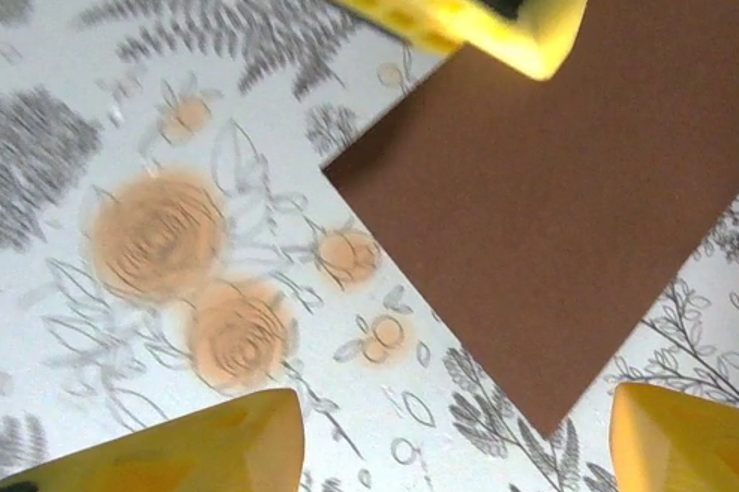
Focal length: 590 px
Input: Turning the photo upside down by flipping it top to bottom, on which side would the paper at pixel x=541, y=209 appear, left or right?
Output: right
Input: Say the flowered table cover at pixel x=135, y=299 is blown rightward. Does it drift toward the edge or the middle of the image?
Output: the middle
